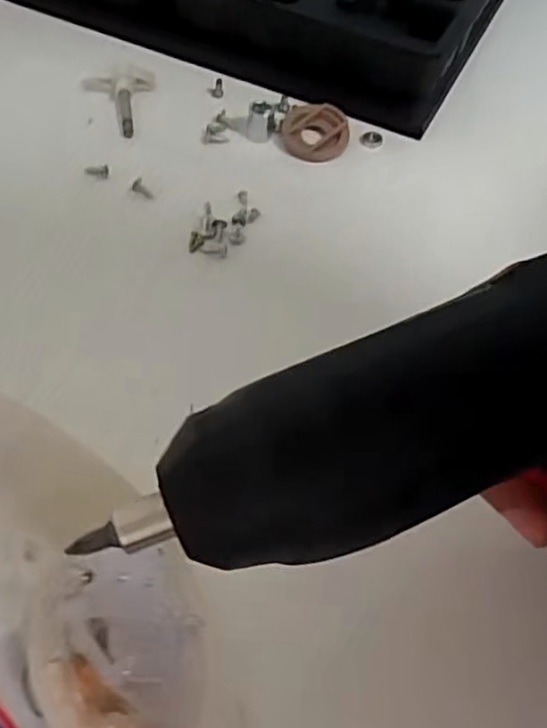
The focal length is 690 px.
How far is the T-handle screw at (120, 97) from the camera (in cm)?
37.3
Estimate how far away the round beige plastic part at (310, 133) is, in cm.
36.1
